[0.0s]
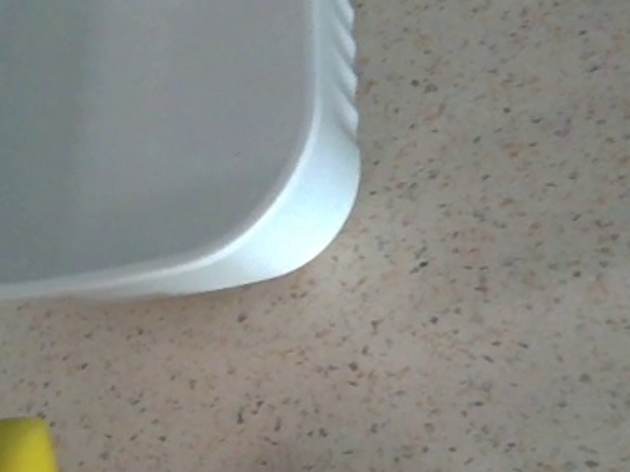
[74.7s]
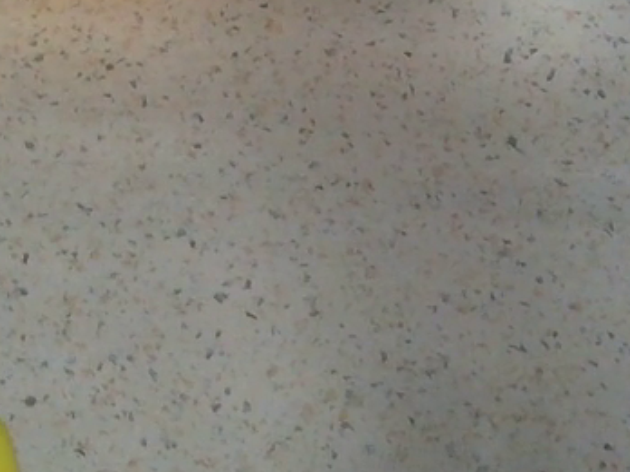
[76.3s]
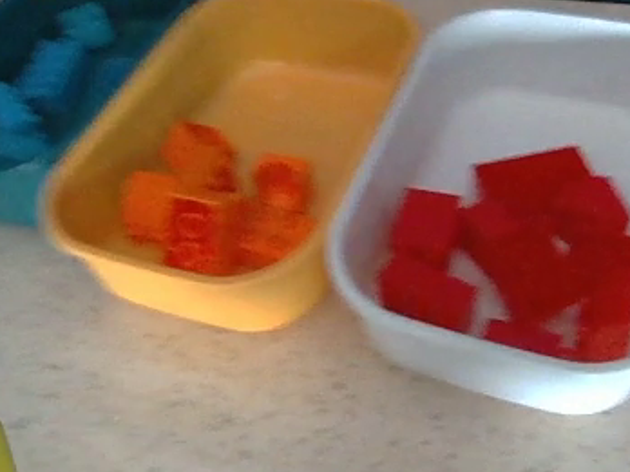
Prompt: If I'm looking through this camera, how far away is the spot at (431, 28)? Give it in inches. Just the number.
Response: 21.3

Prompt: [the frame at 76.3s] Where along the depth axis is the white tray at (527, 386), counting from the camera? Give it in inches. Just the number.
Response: 12.0

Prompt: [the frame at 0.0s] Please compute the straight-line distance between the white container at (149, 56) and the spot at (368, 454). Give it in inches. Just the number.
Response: 8.2

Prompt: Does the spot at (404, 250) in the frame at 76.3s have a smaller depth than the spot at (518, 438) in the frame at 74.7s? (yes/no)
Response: no

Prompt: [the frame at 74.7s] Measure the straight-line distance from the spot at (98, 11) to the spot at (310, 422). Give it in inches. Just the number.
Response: 6.8

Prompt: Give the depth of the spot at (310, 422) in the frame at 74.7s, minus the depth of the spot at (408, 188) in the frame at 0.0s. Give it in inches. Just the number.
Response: -1.4

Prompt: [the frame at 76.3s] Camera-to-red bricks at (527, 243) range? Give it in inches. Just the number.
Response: 13.9

